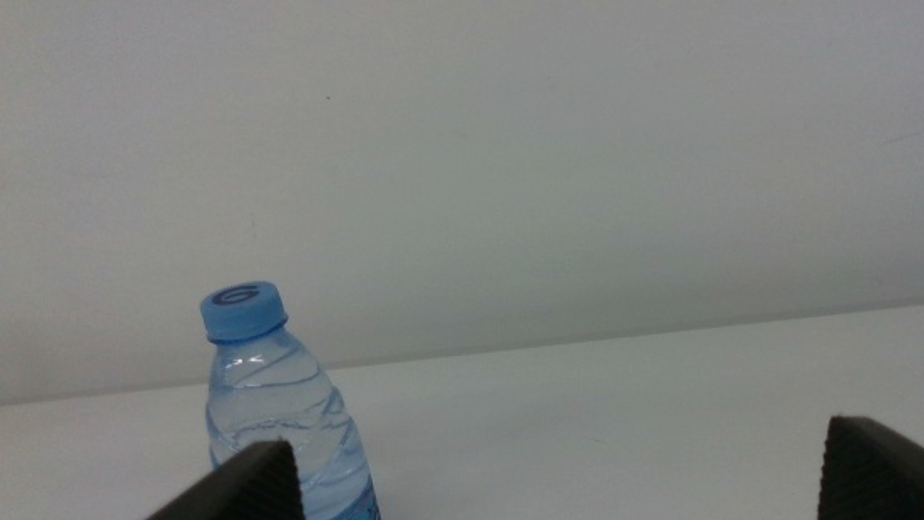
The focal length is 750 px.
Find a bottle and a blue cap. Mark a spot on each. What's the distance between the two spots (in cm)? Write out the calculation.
Bottle: pixel (273, 393), depth ≈ 32.5 cm
Blue cap: pixel (243, 311), depth ≈ 32.5 cm
Offset across the image ≈ 3.8 cm
Depth offset = 32.5 − 32.5 = 0.0 cm
Straight-line distance = √(offset across the image² + depth offset²) = √(3.8² + 0.0²) = 3.8 cm
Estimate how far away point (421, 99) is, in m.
0.591
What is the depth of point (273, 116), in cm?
59.1
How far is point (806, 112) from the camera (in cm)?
60.9
